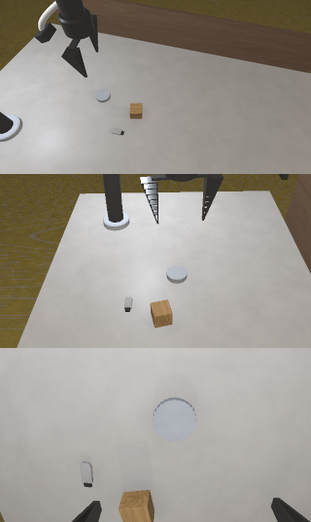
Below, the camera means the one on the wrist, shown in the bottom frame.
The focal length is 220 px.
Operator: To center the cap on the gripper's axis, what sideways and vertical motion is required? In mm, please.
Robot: left by 6, then up by 1
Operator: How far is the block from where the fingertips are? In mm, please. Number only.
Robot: 198
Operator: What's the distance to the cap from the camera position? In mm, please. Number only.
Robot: 277
